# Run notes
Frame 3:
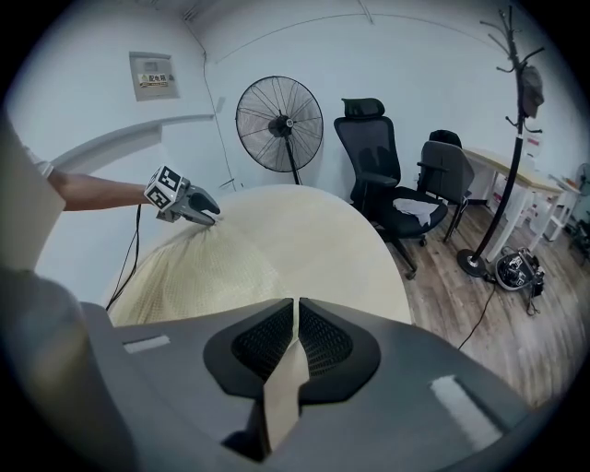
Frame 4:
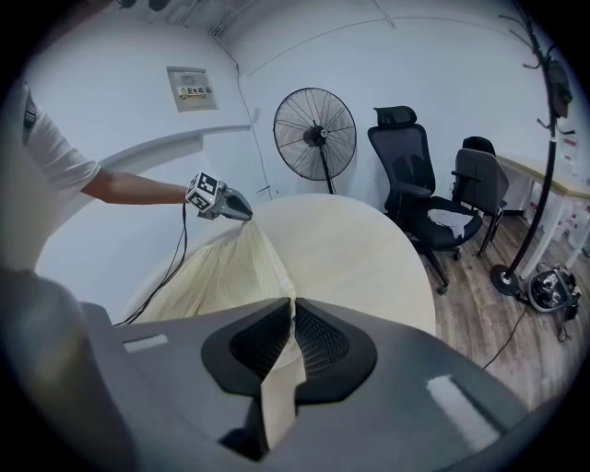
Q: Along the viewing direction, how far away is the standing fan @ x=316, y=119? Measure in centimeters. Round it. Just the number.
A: 96
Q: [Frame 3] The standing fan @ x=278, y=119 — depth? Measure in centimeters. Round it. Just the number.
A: 92
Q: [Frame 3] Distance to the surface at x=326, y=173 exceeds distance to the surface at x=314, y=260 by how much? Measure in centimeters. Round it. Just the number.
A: 125
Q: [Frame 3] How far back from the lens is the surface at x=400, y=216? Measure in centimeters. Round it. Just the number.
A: 67
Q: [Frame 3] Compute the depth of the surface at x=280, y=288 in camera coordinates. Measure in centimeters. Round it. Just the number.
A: 17
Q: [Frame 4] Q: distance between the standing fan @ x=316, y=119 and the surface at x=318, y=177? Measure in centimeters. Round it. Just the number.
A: 50
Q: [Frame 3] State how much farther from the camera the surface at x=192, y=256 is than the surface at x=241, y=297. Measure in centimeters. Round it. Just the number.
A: 11
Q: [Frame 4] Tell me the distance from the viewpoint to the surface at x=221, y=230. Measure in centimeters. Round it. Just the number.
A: 59
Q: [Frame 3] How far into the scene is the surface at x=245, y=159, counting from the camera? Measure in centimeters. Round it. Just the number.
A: 144
